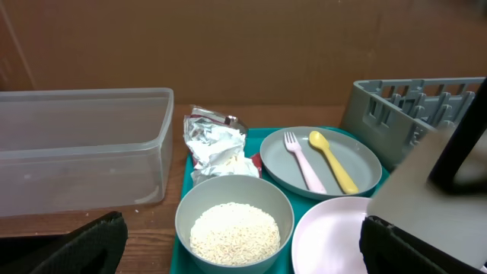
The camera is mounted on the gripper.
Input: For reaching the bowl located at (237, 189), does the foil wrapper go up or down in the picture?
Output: down
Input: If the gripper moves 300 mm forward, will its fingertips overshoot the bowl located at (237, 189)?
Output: yes
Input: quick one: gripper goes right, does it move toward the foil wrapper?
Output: no
